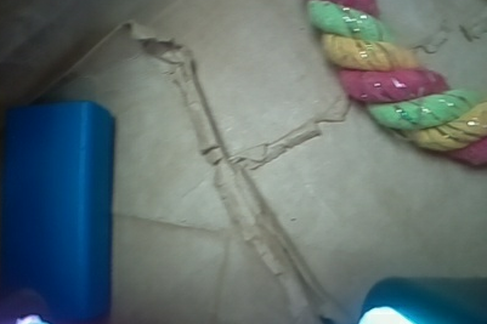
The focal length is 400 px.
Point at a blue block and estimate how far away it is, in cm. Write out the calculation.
Location: (57, 186)
Opposite edges: (54, 313), (59, 103)
Apparent size = sqrt((59 - 54)**2 + (313 - 103)**2) = 210 px
Real size ~ 6.2 cm
Depth = focal length * real size / apparent size = 400 * 6.2 / 210 = 11.8 cm
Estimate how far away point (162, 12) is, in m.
0.134
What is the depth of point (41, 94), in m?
0.137
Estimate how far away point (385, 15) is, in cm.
11.7
